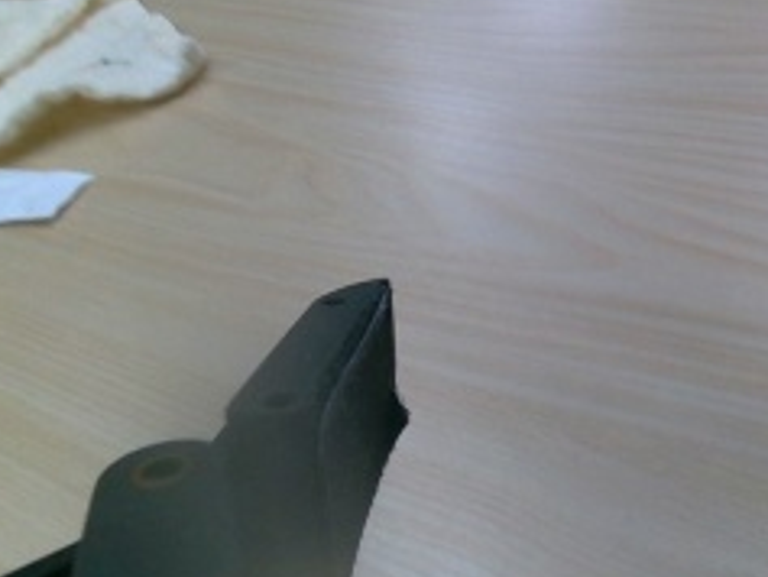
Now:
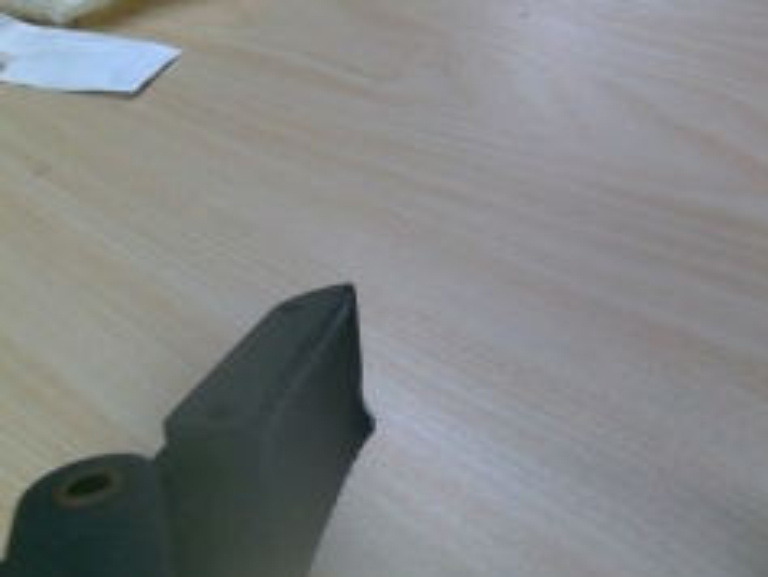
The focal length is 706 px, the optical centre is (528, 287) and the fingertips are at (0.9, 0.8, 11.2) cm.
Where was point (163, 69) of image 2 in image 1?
[79, 193]
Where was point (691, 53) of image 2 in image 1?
[557, 152]
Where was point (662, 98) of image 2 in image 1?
[530, 195]
